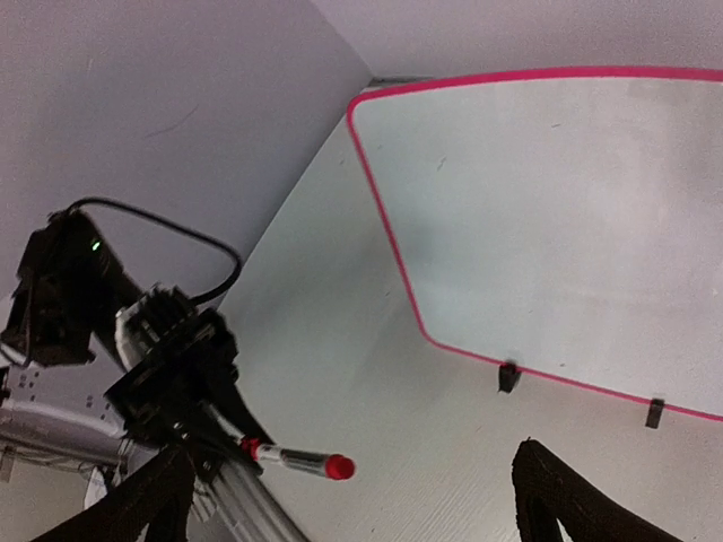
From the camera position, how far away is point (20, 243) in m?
0.483

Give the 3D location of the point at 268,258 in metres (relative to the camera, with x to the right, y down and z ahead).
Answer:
(-0.159, -0.025, 0.720)

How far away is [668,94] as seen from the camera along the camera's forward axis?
0.140 metres

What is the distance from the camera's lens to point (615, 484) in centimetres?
26.8

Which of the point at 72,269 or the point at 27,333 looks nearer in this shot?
the point at 72,269

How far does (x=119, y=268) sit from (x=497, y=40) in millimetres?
592

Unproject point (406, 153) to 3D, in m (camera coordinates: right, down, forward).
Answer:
(0.039, -0.088, 0.279)

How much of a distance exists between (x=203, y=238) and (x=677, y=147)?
0.722 m

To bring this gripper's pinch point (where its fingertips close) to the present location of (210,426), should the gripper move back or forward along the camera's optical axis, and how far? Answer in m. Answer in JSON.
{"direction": "forward", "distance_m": 0.128}

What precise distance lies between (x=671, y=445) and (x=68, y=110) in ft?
2.909

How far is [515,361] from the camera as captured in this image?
0.358 meters

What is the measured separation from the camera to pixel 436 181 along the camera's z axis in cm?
28.1

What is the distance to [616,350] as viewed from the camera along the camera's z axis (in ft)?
0.871

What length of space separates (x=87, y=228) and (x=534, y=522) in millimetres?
287

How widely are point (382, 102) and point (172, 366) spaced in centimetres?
23.1

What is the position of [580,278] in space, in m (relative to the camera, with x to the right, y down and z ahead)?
(0.166, 0.005, 0.252)

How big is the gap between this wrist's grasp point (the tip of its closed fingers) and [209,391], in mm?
172

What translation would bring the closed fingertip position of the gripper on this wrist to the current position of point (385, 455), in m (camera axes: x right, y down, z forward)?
(0.036, 0.165, 0.328)

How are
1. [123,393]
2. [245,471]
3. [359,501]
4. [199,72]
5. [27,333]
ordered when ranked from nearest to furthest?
1. [123,393]
2. [27,333]
3. [359,501]
4. [245,471]
5. [199,72]

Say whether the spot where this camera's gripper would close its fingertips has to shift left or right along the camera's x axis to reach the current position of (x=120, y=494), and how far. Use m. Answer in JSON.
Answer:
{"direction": "left", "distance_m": 0.054}

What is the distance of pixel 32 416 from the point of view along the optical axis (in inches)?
22.61

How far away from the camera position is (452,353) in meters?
0.432

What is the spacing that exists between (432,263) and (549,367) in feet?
0.498

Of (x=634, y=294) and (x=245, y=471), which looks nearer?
(x=634, y=294)

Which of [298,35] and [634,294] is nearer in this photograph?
[634,294]

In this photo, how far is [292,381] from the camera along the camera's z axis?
0.555 meters

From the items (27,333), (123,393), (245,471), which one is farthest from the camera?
(245,471)
